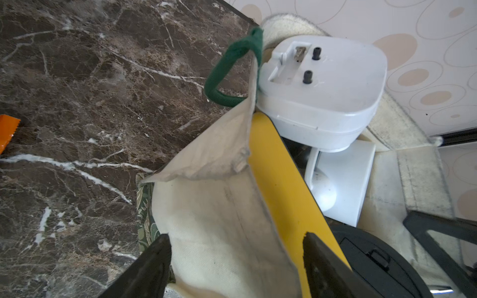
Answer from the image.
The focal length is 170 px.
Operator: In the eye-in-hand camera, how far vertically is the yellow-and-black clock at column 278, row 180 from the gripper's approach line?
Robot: The up/down move of the end effector in its own frame that lines it up with the yellow-and-black clock at column 278, row 180 is 2.0 centimetres up.
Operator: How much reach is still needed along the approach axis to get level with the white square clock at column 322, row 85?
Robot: Looking down the gripper's axis, the fingertips are behind the white square clock at column 322, row 85 by 6.6 centimetres.
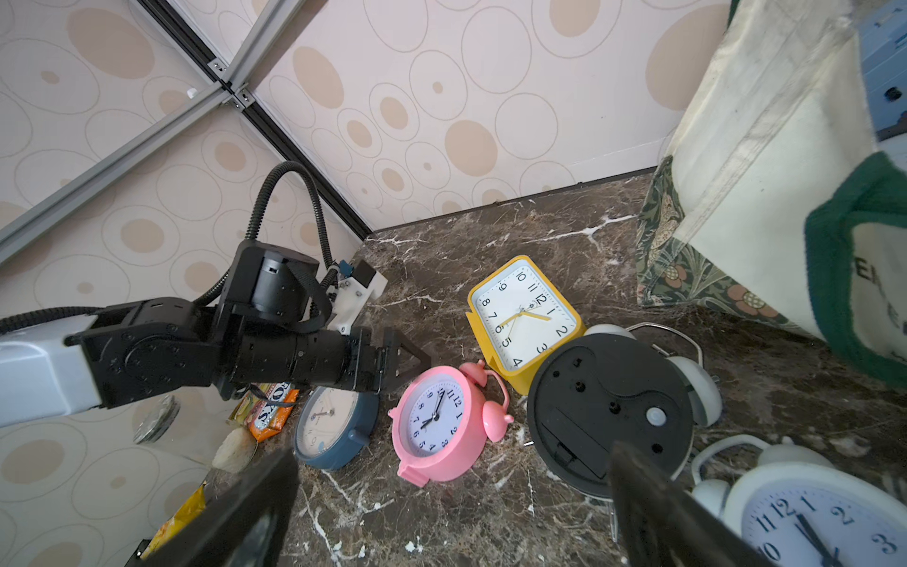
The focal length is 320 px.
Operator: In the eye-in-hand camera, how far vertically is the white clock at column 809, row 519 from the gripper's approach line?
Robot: The up/down move of the end effector in its own frame that lines it up with the white clock at column 809, row 519 is 9.9 centimetres down.
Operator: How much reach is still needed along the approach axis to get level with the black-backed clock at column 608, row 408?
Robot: Looking down the gripper's axis, the fingertips are behind the black-backed clock at column 608, row 408 by 11.5 centimetres.
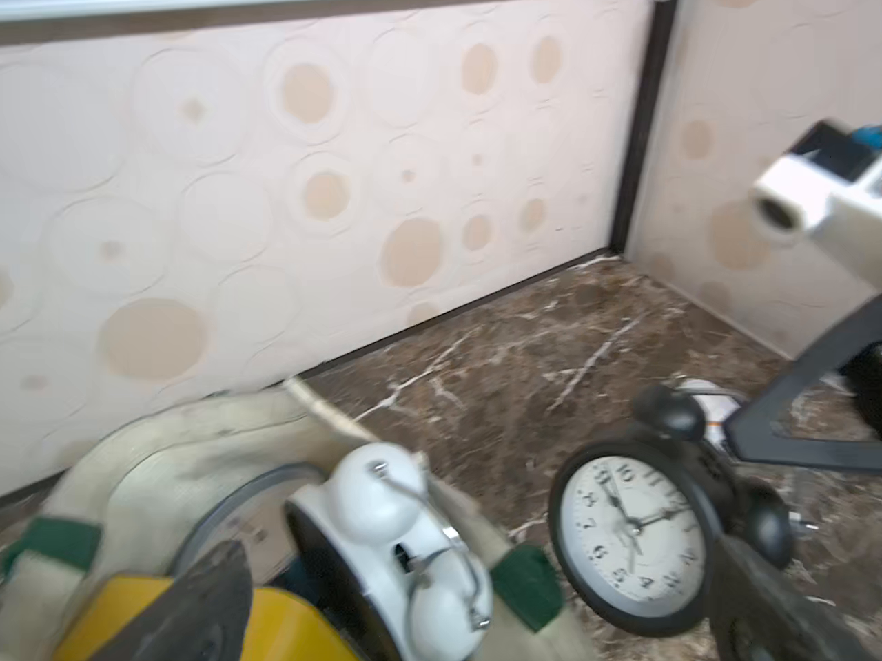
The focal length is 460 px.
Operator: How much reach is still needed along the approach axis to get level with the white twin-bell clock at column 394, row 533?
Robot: Looking down the gripper's axis, the fingertips are behind the white twin-bell clock at column 394, row 533 by 9.3 centimetres.
